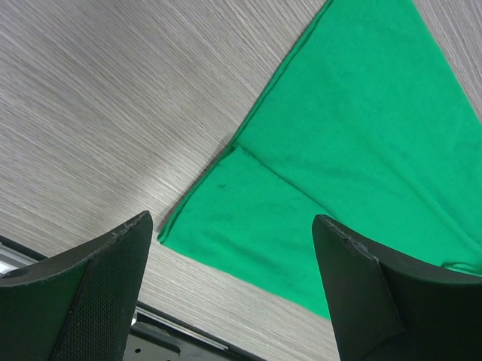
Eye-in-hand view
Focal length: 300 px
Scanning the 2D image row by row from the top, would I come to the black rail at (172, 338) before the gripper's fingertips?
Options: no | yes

no

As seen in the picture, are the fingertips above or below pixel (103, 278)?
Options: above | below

above

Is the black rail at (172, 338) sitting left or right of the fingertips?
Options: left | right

left

